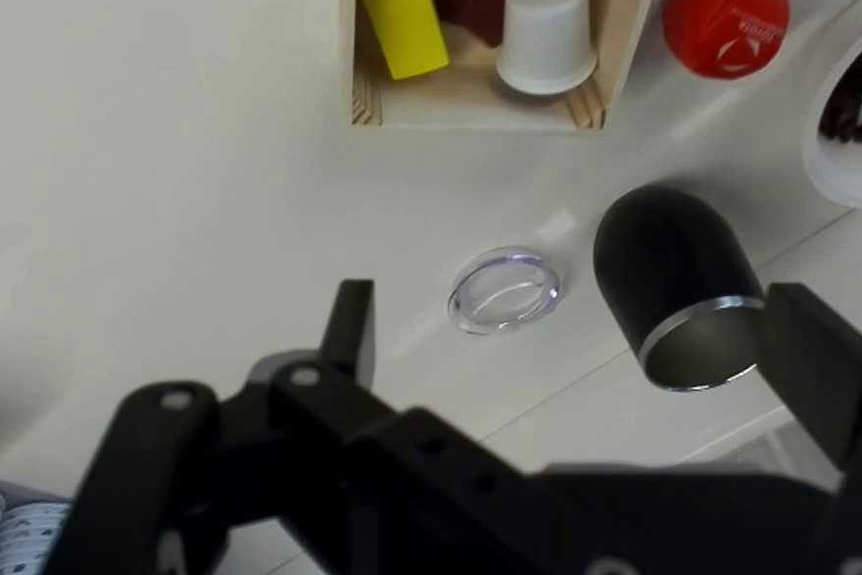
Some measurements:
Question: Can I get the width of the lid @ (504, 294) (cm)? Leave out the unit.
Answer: 7.9

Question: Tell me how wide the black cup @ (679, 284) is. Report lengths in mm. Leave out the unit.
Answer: 81

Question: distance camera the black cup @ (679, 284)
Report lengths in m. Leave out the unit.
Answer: 0.393

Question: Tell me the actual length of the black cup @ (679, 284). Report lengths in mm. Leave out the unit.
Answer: 126

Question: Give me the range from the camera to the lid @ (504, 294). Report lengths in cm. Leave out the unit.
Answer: 51.6

